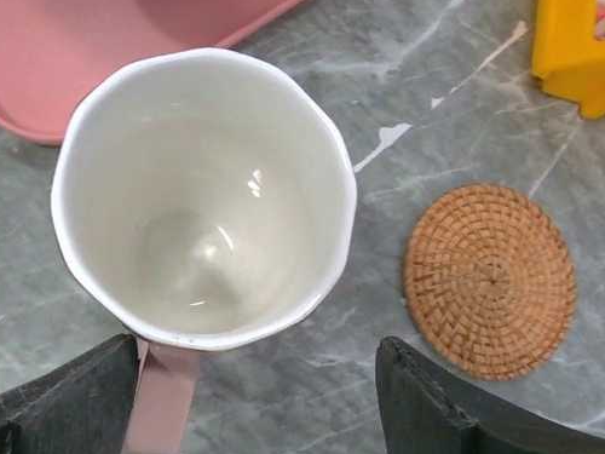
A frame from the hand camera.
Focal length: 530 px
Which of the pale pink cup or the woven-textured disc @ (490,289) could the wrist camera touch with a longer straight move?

the woven-textured disc

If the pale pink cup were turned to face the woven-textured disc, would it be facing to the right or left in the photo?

right

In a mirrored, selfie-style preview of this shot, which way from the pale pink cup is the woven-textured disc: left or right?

left

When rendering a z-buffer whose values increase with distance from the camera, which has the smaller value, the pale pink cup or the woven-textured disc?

the pale pink cup

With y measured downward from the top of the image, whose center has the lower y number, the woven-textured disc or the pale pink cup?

the pale pink cup

